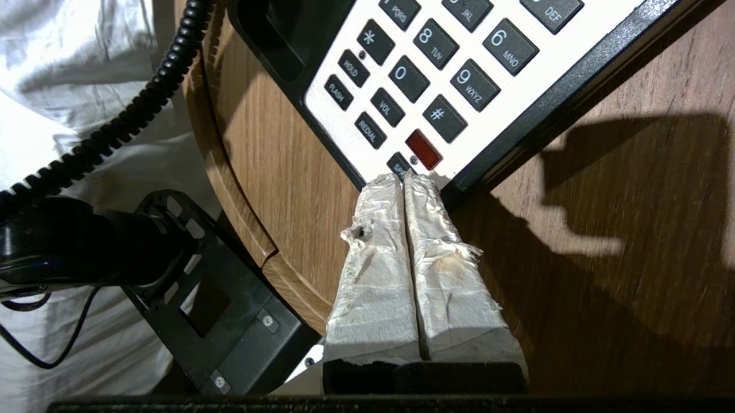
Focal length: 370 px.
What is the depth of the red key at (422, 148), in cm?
14.2
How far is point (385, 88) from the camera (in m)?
0.14
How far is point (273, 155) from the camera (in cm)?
23.1
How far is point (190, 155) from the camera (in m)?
0.54
